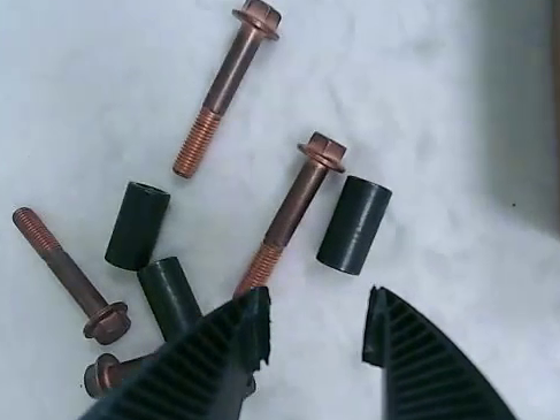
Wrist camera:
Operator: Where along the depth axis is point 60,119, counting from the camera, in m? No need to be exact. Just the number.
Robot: 0.25
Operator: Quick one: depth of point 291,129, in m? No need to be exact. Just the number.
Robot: 0.22
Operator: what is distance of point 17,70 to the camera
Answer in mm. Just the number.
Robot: 260
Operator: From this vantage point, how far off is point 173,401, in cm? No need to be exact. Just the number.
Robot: 10
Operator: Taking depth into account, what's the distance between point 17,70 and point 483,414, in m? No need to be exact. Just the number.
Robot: 0.26
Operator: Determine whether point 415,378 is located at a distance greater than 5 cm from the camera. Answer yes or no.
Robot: Yes.
